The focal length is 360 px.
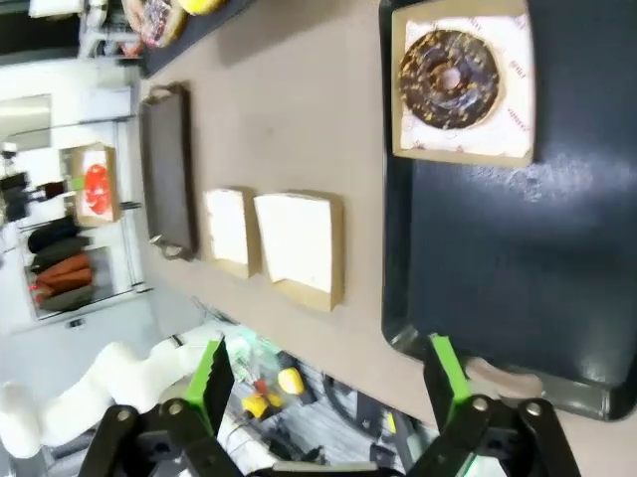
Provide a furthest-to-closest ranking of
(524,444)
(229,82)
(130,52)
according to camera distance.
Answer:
(130,52), (229,82), (524,444)

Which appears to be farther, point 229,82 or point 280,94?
point 229,82

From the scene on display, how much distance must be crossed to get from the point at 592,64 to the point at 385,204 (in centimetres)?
24.1

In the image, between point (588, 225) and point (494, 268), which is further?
point (494, 268)

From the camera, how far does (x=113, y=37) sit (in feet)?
7.238

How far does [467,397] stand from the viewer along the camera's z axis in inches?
3.84

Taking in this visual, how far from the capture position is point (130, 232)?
3.866 metres

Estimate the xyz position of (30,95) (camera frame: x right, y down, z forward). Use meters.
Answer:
(-3.130, -1.634, 2.749)

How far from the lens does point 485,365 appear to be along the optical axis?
33.1 centimetres

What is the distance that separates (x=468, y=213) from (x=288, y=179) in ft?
0.862

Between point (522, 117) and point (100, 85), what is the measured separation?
4.417 meters

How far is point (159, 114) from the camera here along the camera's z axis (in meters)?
0.778

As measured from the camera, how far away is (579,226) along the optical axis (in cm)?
24.5

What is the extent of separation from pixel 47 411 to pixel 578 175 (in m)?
1.042

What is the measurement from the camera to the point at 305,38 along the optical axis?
0.416 meters

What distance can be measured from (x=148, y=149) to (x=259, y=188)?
499 millimetres

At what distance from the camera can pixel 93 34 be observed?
2.093 meters

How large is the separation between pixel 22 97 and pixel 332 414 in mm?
4252

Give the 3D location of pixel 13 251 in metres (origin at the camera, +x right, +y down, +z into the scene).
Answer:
(-3.251, 0.057, 2.847)

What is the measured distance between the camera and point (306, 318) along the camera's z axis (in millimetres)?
532

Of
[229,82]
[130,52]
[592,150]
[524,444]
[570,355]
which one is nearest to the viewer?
[524,444]

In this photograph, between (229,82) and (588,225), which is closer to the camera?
(588,225)

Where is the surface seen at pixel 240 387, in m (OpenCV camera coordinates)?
(-0.222, 0.396, 0.948)
